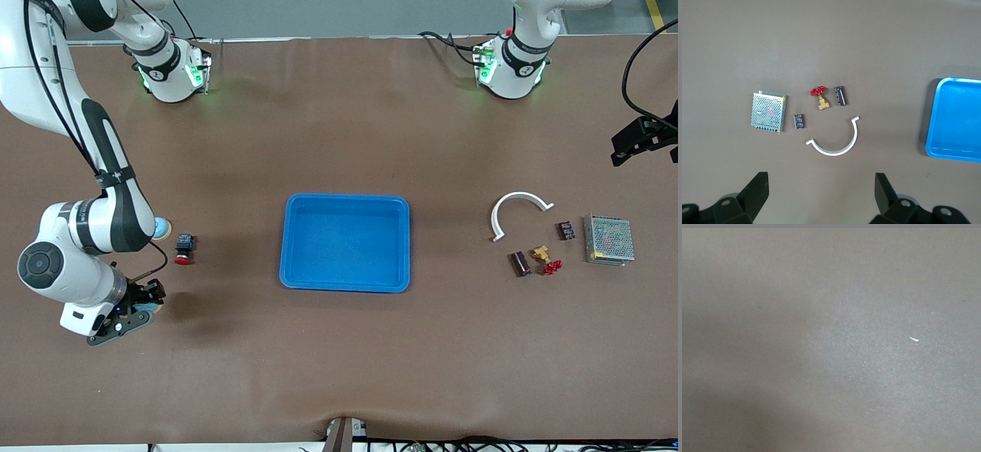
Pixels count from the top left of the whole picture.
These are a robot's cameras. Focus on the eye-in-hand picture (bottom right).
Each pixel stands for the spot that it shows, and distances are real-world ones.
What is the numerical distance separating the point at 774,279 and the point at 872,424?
116 mm

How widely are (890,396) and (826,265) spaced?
96 millimetres

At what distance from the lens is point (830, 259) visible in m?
0.247

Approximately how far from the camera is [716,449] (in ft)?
0.786

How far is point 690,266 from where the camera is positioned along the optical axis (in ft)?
0.783

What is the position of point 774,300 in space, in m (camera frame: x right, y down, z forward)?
(-0.038, -0.026, 0.244)

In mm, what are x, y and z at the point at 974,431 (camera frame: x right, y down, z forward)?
(98, 63, 256)

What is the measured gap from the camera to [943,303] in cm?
25.4

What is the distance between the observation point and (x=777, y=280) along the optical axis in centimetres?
24.4

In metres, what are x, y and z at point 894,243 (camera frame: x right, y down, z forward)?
(0.040, -0.062, 0.251)

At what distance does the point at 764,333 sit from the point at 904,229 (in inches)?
4.46

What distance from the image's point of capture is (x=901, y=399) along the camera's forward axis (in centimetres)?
25.1

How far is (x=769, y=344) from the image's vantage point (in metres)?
0.243

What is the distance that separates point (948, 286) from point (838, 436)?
12.3 cm

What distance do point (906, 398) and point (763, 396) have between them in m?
0.097

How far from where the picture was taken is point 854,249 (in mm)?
249

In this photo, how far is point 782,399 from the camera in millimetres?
244

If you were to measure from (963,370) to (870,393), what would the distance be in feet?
0.211
